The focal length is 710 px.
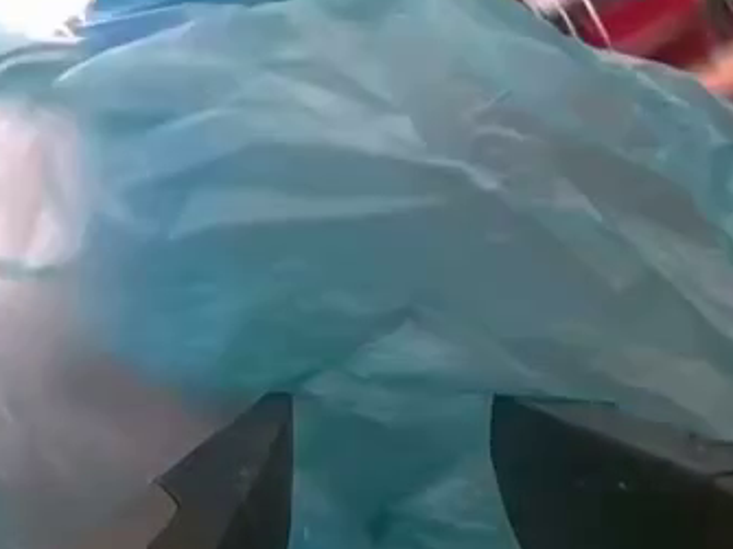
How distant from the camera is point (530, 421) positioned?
91 mm

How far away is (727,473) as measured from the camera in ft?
0.205

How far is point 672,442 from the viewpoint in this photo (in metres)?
0.073

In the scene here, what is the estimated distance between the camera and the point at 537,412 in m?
0.091

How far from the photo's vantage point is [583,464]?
79mm

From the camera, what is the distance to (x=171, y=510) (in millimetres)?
65

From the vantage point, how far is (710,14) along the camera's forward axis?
3588mm

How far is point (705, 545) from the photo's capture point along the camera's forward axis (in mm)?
60
